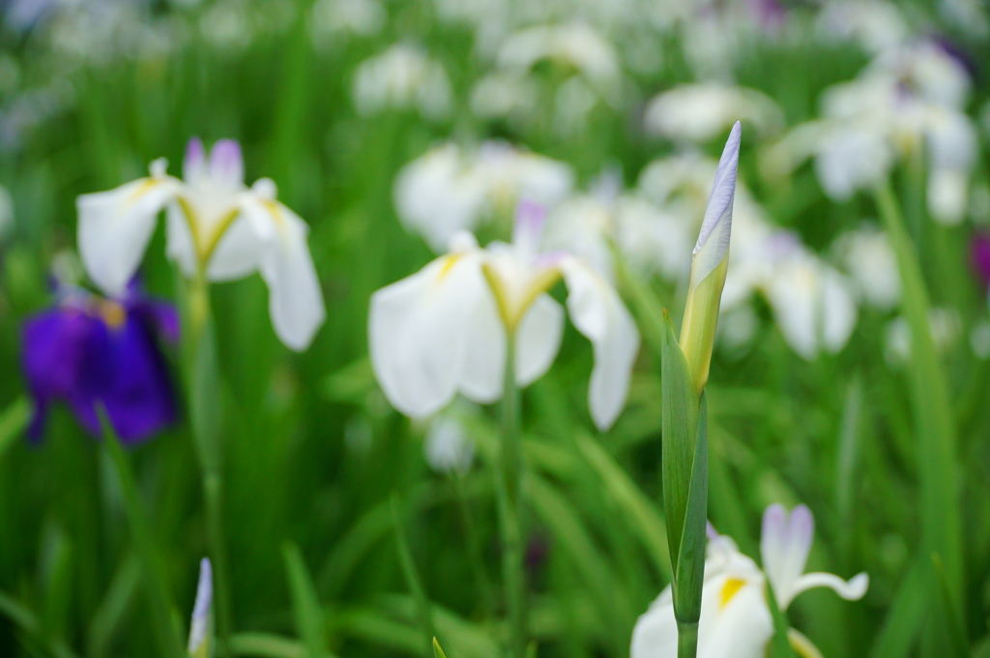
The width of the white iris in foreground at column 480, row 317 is 5 inches.
